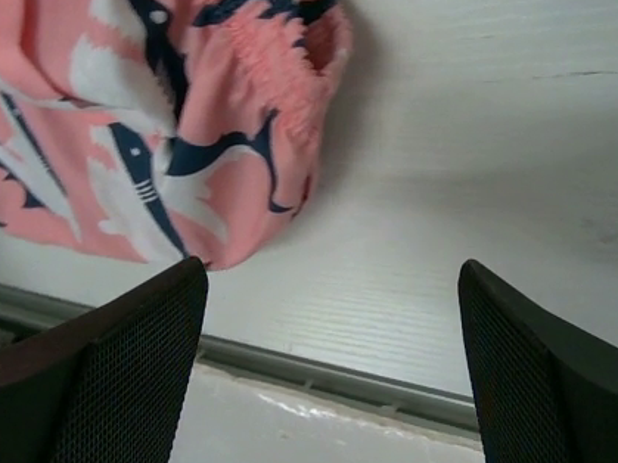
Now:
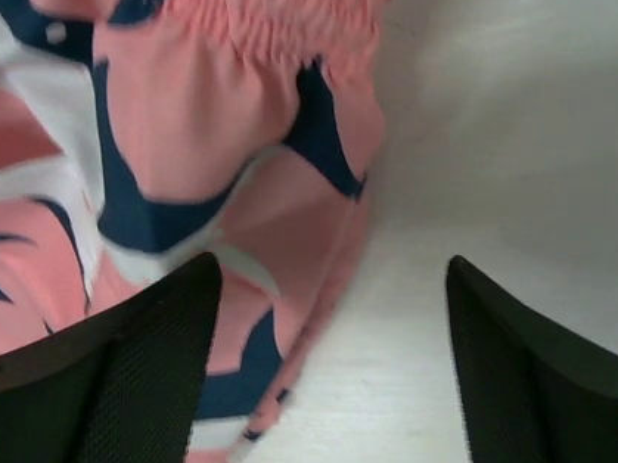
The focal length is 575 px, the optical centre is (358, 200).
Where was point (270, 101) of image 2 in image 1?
moved
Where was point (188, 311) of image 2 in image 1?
on the gripper
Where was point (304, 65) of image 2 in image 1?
moved
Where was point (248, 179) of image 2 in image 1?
moved
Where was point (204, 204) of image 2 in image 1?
moved
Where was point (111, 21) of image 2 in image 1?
moved
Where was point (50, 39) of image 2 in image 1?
moved
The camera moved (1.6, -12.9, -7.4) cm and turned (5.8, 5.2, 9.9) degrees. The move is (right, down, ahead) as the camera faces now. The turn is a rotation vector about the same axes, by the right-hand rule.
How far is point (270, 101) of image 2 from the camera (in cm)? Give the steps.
Same point in image 1: it moved, so can't triangulate
Estimated depth: about 14.1 cm
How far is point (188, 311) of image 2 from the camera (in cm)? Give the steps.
Same point in image 1: it moves with the camera, so can't triangulate
Estimated depth: about 12.1 cm
